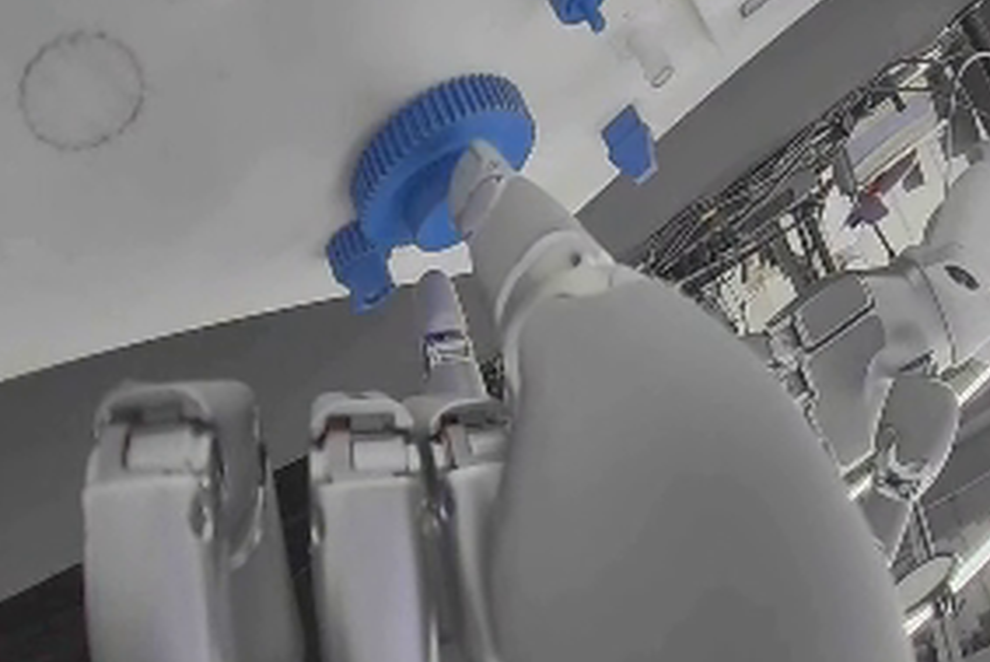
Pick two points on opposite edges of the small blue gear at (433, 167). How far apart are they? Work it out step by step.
Actual span ≈ 5.6 cm
Endpoints: (370, 244), (503, 82)
Span in the image = √((503 − 370)² + (244 − 82)²) = 210 px
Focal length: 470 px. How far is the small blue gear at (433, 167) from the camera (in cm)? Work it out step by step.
Distance = focal length × actual span ÷ span in the image = 470 × 5.6 ÷ 210 = 12.5 cm
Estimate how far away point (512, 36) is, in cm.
11.8
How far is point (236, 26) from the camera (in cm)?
6.6
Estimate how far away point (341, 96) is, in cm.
9.8
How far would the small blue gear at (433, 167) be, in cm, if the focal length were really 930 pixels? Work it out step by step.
Distance = focal length × actual span ÷ span in the image = 930 × 5.6 ÷ 210 = 24.8 cm
